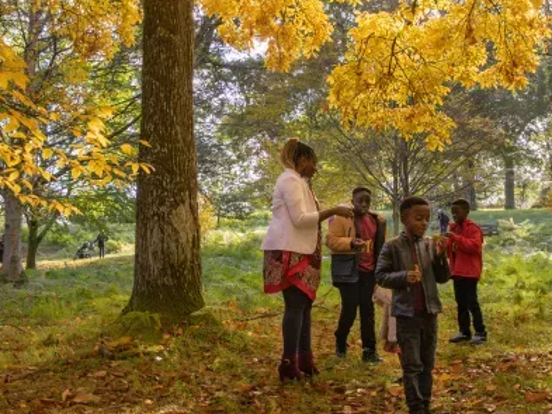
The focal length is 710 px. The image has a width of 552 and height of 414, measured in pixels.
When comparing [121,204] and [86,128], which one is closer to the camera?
[86,128]

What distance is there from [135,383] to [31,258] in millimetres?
14724

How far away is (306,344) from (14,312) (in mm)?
6287

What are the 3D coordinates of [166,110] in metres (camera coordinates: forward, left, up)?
(7.00, 1.10, 0.97)

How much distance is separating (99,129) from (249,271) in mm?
14179

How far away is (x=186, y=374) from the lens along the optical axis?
6.01 metres

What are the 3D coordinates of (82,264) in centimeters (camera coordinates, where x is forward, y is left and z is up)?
(2106, 582, -171)

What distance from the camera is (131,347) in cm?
630

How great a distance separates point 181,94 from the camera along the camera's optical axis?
23.3 feet

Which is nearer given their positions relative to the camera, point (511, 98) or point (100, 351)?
point (100, 351)

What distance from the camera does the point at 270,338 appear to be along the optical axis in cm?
765

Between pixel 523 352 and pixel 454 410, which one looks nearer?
pixel 454 410

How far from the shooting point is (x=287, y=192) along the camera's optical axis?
558 centimetres

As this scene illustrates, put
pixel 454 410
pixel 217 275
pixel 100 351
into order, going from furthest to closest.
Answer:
pixel 217 275 > pixel 100 351 > pixel 454 410

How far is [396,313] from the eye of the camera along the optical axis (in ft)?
16.0

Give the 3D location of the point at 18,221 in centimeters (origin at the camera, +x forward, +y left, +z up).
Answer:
(1589, 586, -31)

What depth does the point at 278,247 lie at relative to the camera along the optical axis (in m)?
5.61

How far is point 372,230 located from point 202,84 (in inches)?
594

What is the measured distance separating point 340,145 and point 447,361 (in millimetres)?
10939

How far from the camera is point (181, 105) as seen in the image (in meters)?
7.07

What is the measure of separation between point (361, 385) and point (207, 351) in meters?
1.49

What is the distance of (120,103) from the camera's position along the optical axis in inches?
627

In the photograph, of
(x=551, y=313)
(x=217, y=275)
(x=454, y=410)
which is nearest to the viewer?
(x=454, y=410)
